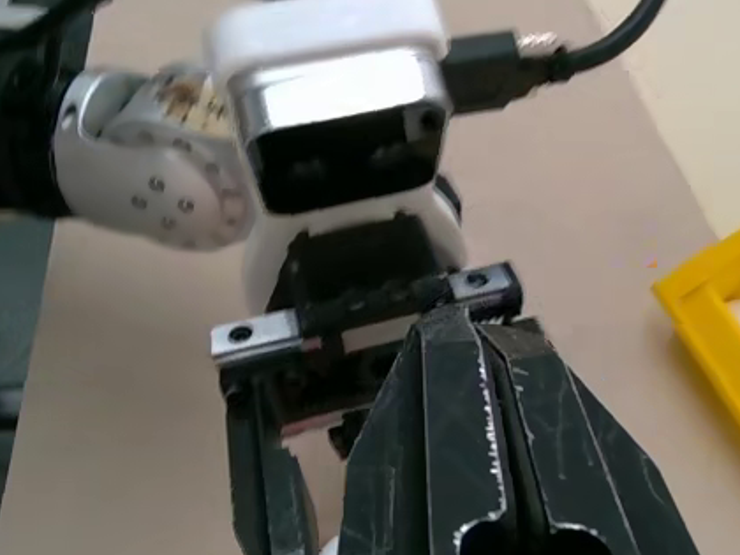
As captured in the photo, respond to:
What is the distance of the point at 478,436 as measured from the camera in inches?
2.54

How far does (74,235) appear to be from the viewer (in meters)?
0.364

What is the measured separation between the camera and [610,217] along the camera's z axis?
0.430 meters

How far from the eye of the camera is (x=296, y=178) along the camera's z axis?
0.492 feet

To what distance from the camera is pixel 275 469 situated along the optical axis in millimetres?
157

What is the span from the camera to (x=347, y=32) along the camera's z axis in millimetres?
139

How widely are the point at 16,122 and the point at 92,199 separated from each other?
1.45 inches

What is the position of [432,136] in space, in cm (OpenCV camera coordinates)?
(1.4, -3.0, 15.0)

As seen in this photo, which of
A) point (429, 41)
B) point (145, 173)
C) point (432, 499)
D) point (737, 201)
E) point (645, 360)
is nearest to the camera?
point (432, 499)

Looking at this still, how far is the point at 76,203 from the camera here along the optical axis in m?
0.269

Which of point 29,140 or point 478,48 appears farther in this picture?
point 29,140

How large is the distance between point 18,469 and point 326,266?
0.637ft

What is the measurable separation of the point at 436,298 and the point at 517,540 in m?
0.107

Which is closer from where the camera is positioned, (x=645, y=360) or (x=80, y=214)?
(x=80, y=214)

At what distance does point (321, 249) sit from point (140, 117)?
105mm

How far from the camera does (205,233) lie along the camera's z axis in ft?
0.858

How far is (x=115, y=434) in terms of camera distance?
304 mm

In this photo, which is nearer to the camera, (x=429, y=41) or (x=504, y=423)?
(x=504, y=423)

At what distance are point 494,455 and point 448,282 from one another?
0.352 ft

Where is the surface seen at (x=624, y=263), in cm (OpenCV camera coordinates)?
(15.2, -0.9, 40.5)

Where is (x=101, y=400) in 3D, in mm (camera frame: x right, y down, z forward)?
(-117, 54, 312)

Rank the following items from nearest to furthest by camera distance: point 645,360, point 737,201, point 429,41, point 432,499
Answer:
point 432,499 → point 429,41 → point 645,360 → point 737,201

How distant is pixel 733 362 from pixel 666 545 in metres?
0.308
